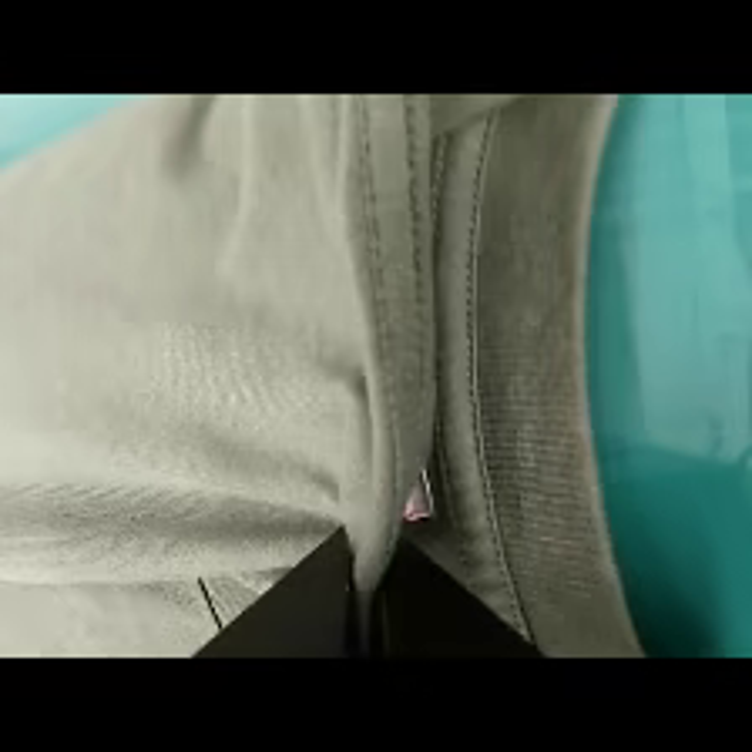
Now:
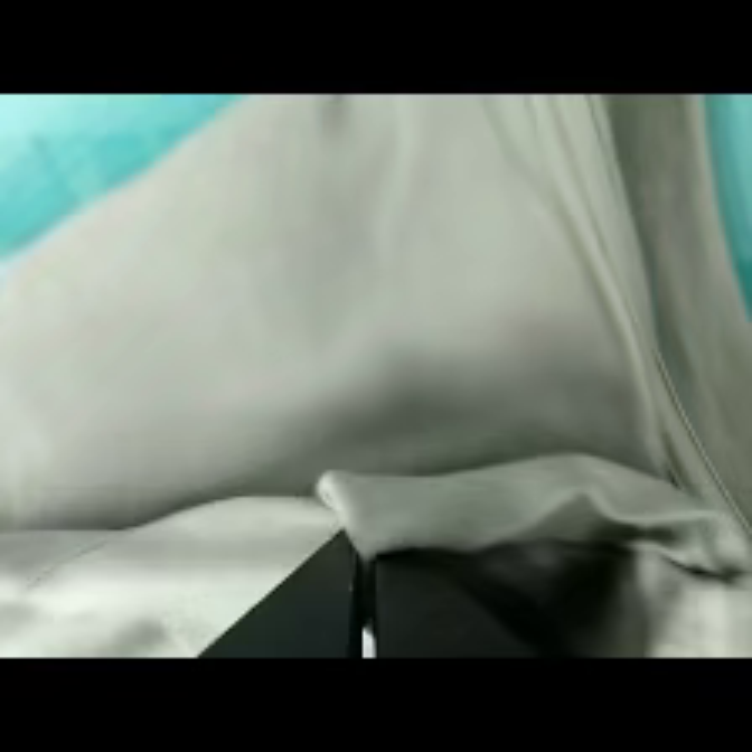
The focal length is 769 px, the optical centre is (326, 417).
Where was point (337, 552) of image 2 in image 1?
on the gripper
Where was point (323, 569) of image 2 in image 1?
on the gripper
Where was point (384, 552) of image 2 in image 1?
on the gripper
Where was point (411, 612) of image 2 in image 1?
on the gripper
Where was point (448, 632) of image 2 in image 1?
on the gripper
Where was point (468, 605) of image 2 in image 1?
on the gripper
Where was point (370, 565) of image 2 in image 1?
on the gripper
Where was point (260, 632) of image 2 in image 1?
on the gripper
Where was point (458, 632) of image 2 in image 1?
on the gripper
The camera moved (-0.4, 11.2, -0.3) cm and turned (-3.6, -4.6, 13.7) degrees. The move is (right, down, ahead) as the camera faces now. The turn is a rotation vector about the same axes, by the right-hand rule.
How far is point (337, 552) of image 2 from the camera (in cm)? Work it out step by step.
Same point in image 1: it moves with the camera, so can't triangulate
Depth ≈ 14.6 cm
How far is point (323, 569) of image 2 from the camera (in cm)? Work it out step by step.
Same point in image 1: it moves with the camera, so can't triangulate
Depth ≈ 13.8 cm
